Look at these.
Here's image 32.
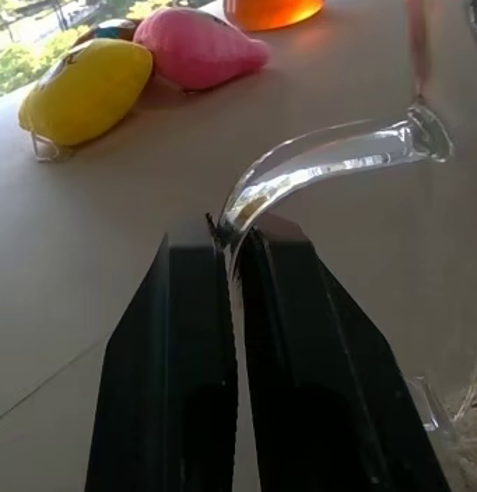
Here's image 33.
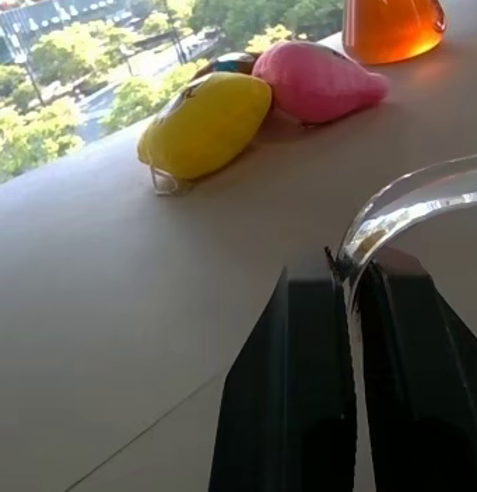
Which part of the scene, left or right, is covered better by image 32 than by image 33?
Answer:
right
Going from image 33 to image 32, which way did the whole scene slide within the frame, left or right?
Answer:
left
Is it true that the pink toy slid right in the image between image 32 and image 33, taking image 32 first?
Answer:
yes
